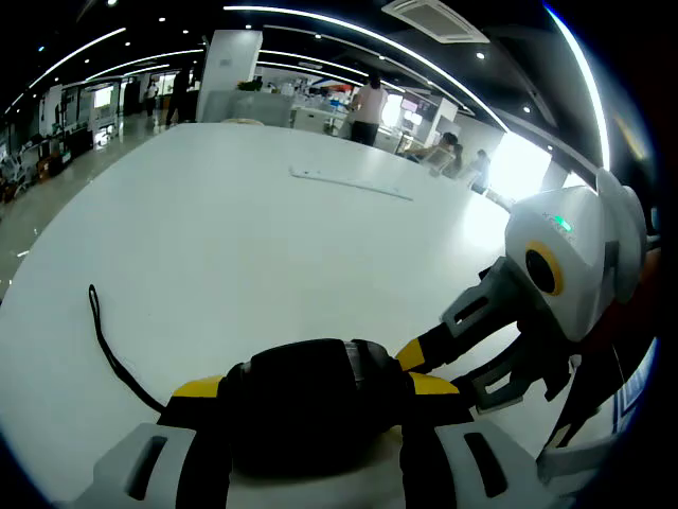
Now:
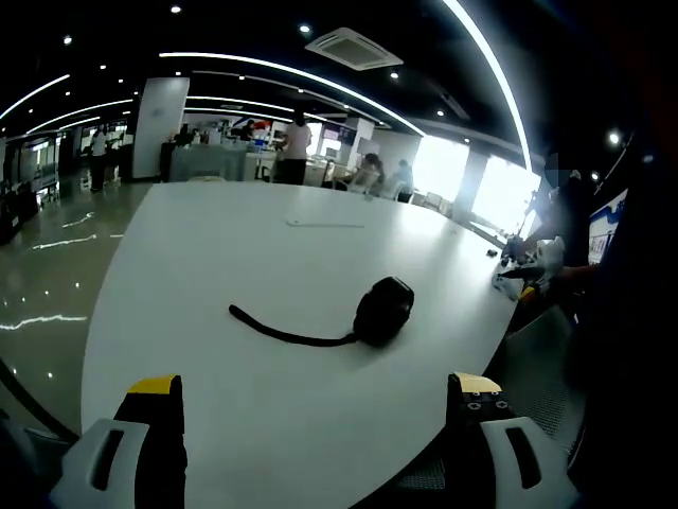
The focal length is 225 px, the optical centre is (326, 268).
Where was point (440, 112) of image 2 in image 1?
[526, 109]
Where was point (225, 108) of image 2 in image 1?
[303, 66]
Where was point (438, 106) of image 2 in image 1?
[524, 101]
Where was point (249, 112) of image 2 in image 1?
[329, 74]
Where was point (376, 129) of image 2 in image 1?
[459, 114]
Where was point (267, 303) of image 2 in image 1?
[143, 293]
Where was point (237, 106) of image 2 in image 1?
[316, 66]
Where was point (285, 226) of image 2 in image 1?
[287, 176]
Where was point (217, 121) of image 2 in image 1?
[295, 78]
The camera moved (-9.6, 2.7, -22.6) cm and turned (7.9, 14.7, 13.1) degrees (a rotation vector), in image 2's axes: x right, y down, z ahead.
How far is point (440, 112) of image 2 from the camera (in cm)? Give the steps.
Match in image 1: (526, 109)
Lens distortion: too large to triangulate
Depth ≈ 366.8 cm
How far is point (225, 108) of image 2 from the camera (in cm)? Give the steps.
Match in image 1: (303, 66)
Lens distortion: too large to triangulate
Depth ≈ 457.9 cm
